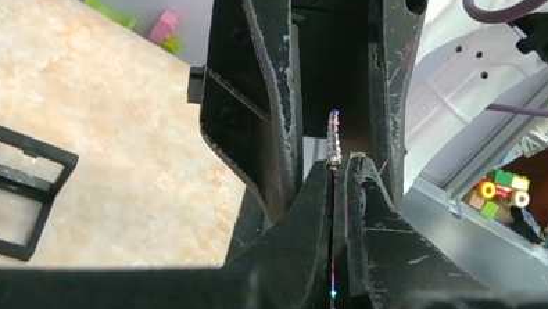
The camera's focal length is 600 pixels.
The surface at (196, 133) has a depth from the camera of 743 millimeters.
From the viewpoint of this photo, the surface at (451, 214) is 916 millimeters away.
The distance from the surface at (451, 214) to the surface at (95, 129) is 543 millimeters.
Looking at the surface at (294, 71) and the surface at (58, 57), what sits nearer the lens is the surface at (294, 71).
The surface at (469, 90) is at a depth of 518 millimeters.
